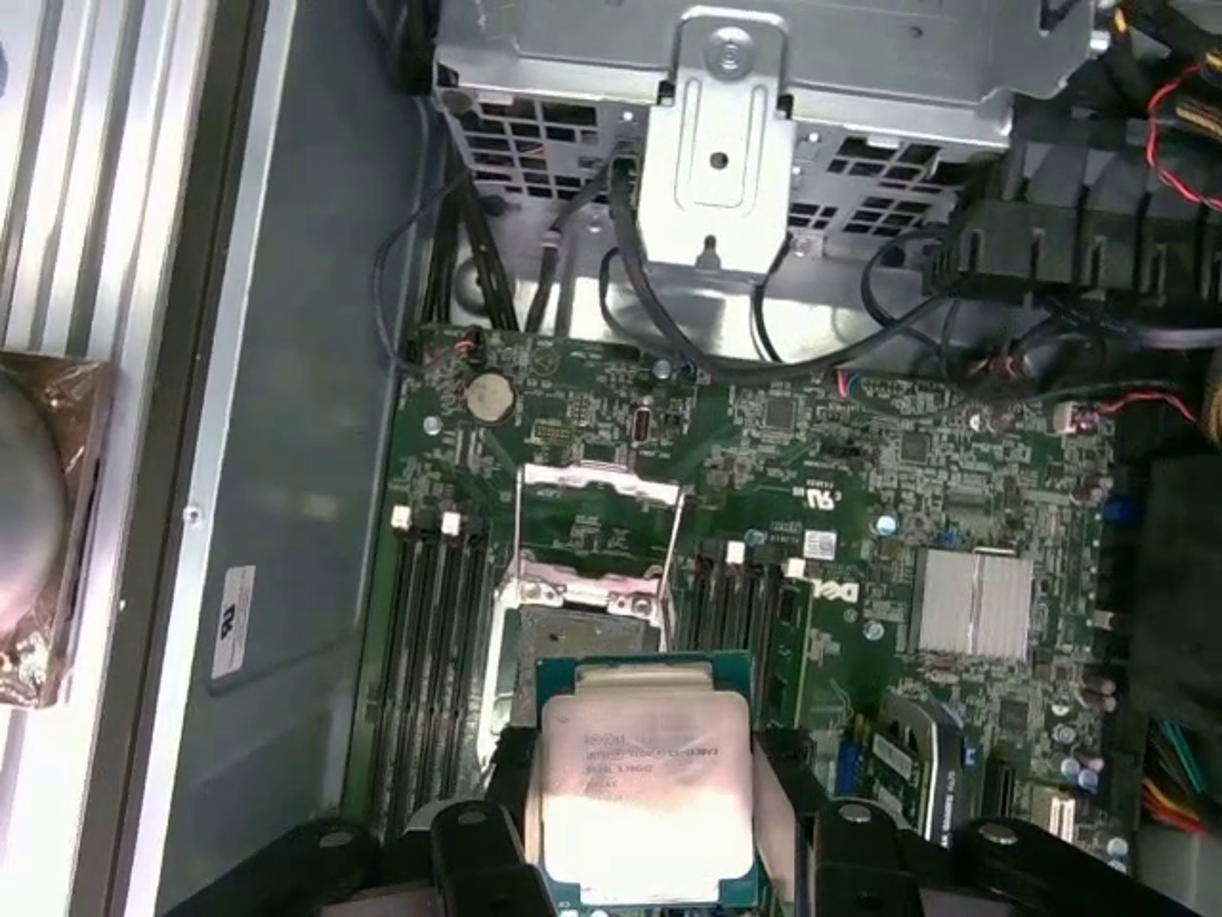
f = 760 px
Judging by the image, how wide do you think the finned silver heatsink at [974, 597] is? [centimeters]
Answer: 4.5
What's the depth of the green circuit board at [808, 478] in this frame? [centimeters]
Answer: 31.9
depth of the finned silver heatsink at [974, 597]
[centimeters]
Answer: 30.5
